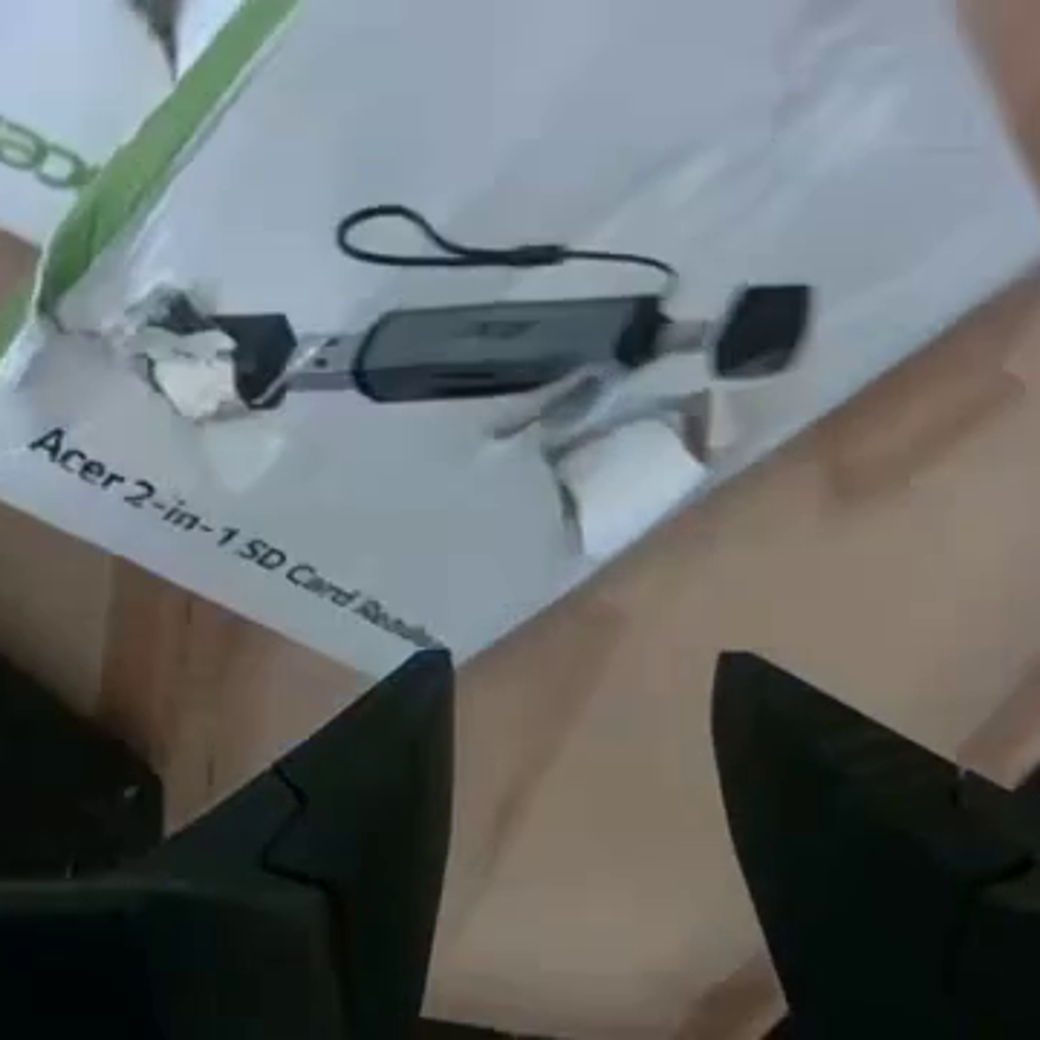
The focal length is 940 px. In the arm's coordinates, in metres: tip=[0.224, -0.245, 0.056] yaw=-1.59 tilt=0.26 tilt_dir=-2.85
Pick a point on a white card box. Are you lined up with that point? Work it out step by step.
White card box: at (524, 322)
Spot straight below the gripper: (538, 464)
Offset right in the picture ≈ -0.004 m
Offset up in the picture ≈ 0.027 m
Picture right, in the arm's axes = (cos(yaw), sin(yaw)) = (cos(-1.59), sin(-1.59)) = (-0.019, -1.000)
Picture up, in the arm's axes = (-sin(yaw), cos(yaw)) = (1.000, -0.019)
Move = offset right × picture right + offset up × picture up = -0.004 × (-0.019, -1.000) + 0.027 × (1.000, -0.019) = (0.027, 0.003) m
Goal = tip + move = (0.224, -0.245) + (0.027, 0.003) = (0.251, -0.242) m
Length of the move = √(0.027² + 0.003²) = 0.027 m
Lined up (within 0.02 m)? 0.027 ≥ 0.02, so no
